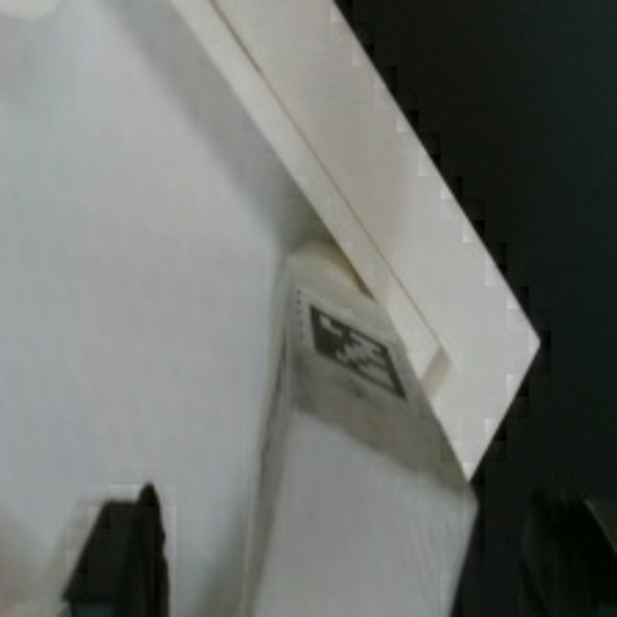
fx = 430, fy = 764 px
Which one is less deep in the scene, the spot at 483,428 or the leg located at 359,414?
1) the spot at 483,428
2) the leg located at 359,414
2
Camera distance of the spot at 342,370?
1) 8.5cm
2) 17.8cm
1
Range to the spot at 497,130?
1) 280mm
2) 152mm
2
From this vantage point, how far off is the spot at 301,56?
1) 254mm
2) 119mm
2
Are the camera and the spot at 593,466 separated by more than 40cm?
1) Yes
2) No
2
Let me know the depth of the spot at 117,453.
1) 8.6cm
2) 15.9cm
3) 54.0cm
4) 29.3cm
2
